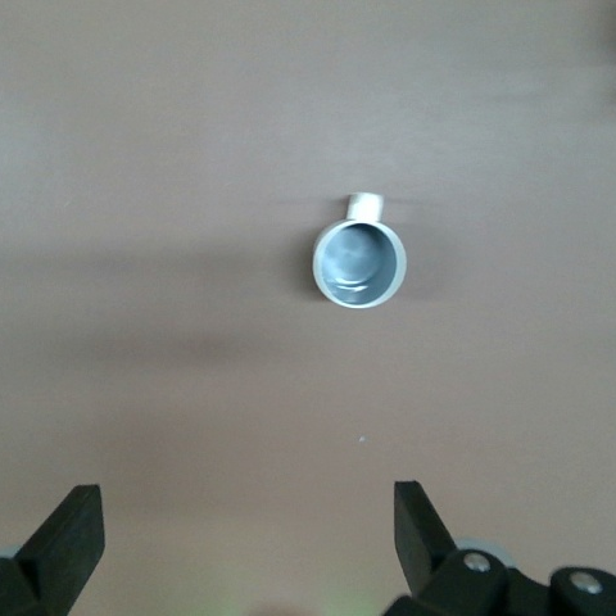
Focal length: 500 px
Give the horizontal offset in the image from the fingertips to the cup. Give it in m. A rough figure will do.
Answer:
Right: 0.10 m.
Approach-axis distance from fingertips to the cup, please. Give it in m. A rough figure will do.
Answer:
0.40 m.
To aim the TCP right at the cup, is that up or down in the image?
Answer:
Up.
